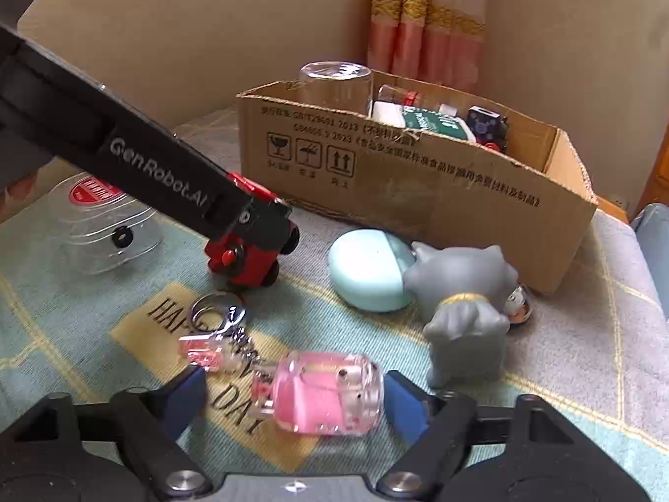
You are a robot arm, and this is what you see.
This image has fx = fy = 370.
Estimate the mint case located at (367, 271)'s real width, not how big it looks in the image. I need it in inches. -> about 1.6in
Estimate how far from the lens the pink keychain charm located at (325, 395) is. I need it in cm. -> about 12.4cm
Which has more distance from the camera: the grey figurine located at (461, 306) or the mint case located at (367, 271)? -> the mint case
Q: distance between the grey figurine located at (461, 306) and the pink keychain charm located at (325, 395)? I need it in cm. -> about 6.6cm
